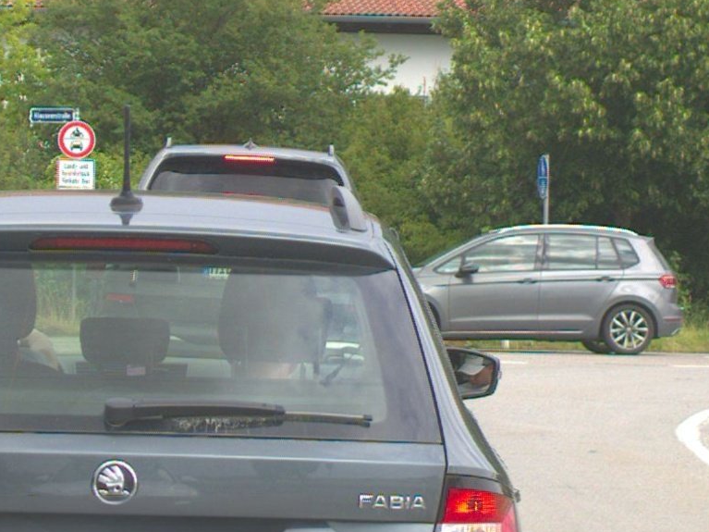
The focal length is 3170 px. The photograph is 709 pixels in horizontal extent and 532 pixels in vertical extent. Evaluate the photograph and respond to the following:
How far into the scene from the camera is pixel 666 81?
50.0 metres

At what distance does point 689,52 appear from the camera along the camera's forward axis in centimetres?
4936

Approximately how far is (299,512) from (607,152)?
148 ft

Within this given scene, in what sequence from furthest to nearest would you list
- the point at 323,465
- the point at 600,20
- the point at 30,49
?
1. the point at 30,49
2. the point at 600,20
3. the point at 323,465

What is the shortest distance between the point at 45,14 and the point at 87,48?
14.7 feet

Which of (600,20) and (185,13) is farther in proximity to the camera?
(185,13)

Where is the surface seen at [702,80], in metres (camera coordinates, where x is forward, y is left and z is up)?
(49.36, -5.38, 2.85)

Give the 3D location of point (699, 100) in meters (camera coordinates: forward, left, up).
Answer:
(49.07, -5.30, 2.53)

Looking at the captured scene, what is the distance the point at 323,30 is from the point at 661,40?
9274mm

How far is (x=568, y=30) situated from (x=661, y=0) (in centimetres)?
152

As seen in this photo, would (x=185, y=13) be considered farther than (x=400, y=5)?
No

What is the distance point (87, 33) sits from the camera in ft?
190

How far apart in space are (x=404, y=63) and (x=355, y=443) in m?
62.1

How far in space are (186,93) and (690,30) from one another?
1146 cm

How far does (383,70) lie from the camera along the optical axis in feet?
193

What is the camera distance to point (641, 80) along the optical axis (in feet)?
162

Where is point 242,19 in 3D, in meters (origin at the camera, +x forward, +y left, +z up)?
(57.53, 2.03, 4.44)

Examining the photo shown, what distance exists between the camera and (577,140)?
50.5 metres

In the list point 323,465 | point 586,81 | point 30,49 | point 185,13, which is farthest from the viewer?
point 30,49

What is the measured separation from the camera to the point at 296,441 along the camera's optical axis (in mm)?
5525

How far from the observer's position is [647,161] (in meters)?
50.5

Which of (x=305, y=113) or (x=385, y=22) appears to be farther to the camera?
(x=385, y=22)

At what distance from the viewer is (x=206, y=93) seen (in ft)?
188
